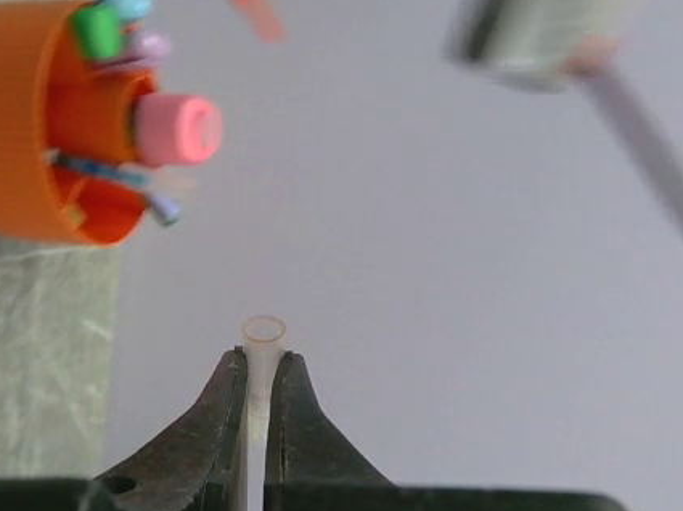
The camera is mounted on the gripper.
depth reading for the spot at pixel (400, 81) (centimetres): 59.3
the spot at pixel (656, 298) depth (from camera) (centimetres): 54.6
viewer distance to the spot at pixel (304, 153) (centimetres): 59.7
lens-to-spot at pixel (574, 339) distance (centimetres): 55.6
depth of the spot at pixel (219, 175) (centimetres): 60.3
